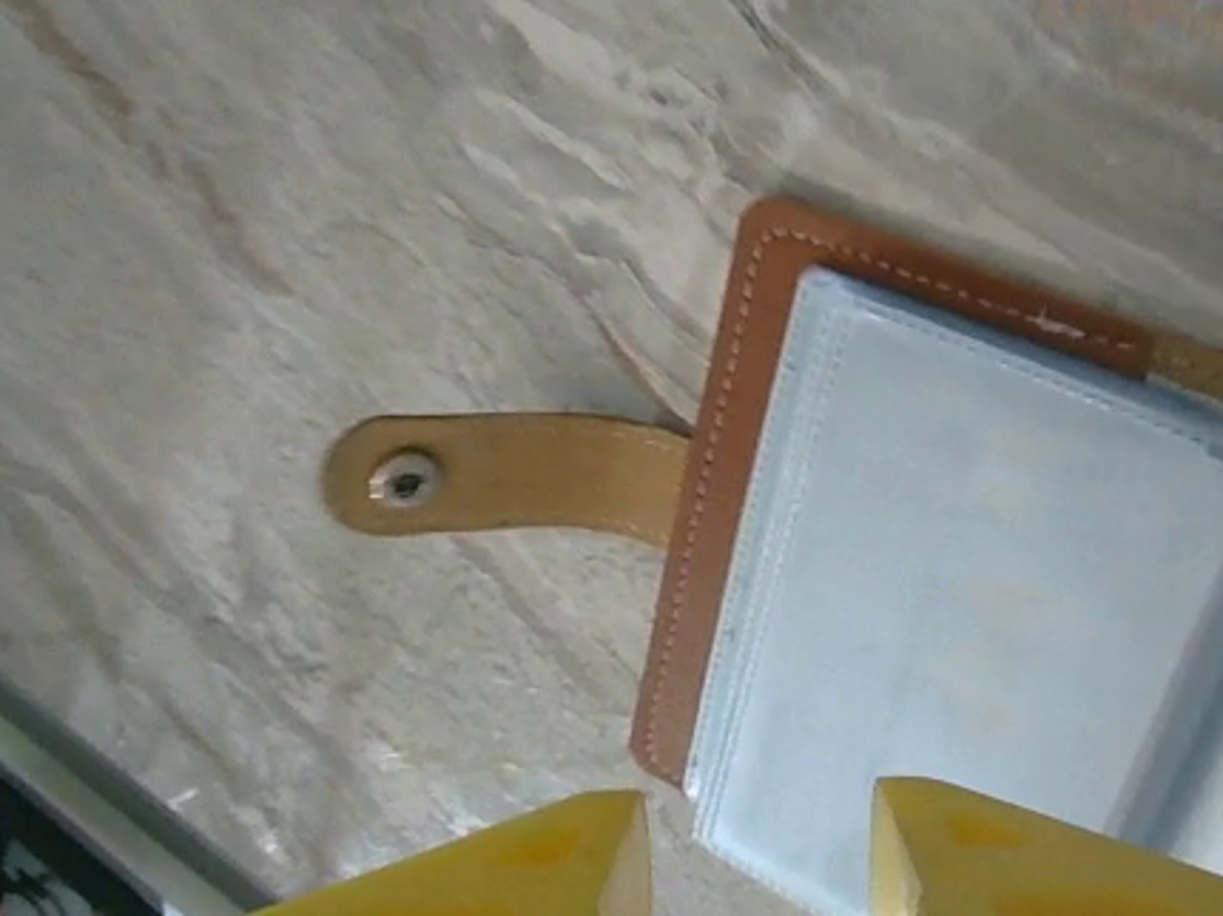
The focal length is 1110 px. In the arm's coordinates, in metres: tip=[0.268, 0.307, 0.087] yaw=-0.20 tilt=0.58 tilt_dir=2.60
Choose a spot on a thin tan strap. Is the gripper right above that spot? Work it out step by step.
Thin tan strap: pixel (408, 473)
Where the gripper would land: (1003, 584)
Error right in the image ~ -0.083 m
Error up in the image ~ 0.009 m
Image right, in the arm's axes = (cos(yaw), sin(yaw)) = (cos(-0.20), sin(-0.20)) = (0.980, -0.199)
Image up, in the arm's axes = (-sin(yaw), cos(yaw)) = (0.199, 0.980)
Move = error right * image right + error up * image up = -0.083 * (0.980, -0.199) + 0.009 * (0.199, 0.980) = (-0.080, 0.025) m
Goal = tip + move = (0.268, 0.307) + (-0.080, 0.025) = (0.188, 0.332) m
Length of the move = sqrt((-0.080)**2 + 0.025**2) = 0.084 m
Lined up (within 0.02 m)? 0.084 >= 0.02, so no
